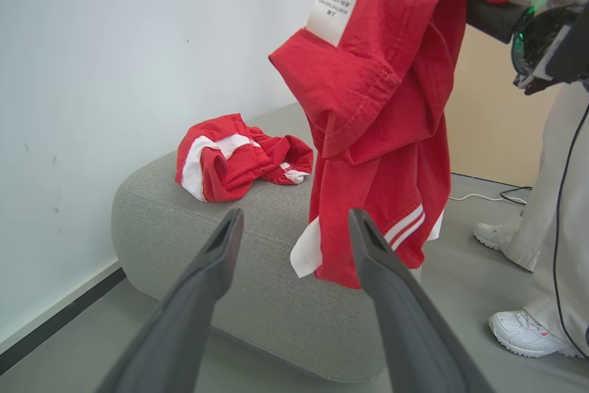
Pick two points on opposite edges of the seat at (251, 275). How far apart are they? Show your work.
Real size ≈ 28.7 cm
Opposite edges: (225, 333), (294, 185)
Apparent size = √((294 − 225)² + (333 − 185)²) = 163 px
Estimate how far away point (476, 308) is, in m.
0.694
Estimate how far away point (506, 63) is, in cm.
114.3
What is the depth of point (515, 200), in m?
1.242
